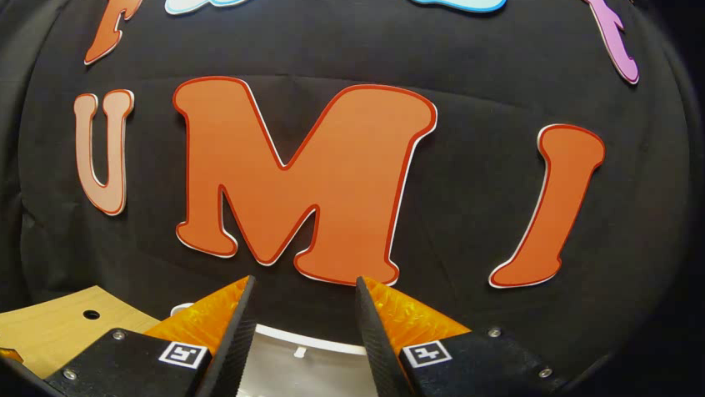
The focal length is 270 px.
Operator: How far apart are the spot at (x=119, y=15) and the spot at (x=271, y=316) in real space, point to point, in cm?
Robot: roughly 77.0 centimeters
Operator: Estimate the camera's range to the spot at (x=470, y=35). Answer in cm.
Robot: roughly 25.7 centimeters
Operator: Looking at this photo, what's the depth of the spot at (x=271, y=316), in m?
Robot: roughly 0.403 meters
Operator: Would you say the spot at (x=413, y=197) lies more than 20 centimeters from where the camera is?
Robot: yep
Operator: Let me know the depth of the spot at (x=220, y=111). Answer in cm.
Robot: roughly 29.1 centimeters
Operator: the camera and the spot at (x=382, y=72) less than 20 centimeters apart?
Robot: nope
